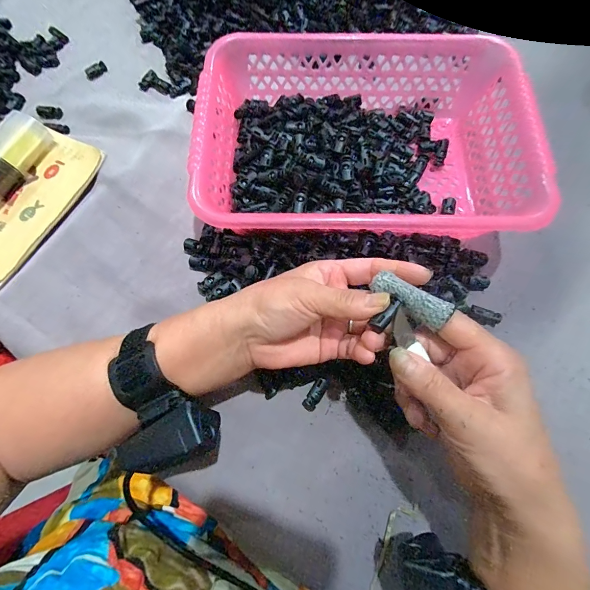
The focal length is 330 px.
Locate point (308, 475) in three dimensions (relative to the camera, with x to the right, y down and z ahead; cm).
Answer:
(1.1, 15.1, 27.4)

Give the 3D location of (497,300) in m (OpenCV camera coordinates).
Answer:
(0.200, 0.006, 0.323)

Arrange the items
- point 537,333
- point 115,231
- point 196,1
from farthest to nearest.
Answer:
point 196,1
point 115,231
point 537,333

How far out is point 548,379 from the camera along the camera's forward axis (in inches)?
11.79

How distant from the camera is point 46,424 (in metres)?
0.223

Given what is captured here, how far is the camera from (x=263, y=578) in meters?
0.309

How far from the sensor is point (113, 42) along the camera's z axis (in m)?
0.459

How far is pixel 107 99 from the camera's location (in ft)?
1.420

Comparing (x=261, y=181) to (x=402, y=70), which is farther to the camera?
(x=402, y=70)

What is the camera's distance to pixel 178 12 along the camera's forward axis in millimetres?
444

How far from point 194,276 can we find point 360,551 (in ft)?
0.900

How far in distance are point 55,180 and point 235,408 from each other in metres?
0.330

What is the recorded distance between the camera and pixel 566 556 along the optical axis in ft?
0.564

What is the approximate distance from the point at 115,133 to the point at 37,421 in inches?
13.42

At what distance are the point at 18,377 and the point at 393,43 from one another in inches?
17.26

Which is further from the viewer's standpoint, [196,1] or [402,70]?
[196,1]

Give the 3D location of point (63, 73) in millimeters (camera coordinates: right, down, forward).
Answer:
(-315, -301, 447)

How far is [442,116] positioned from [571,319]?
0.263 metres

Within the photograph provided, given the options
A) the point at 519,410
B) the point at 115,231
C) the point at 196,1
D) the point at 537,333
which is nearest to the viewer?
the point at 519,410

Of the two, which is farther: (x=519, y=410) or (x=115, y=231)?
(x=115, y=231)

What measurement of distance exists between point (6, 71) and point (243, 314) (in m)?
0.505

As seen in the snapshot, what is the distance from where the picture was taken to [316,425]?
0.941 feet

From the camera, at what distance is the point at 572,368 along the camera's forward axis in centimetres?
30.2
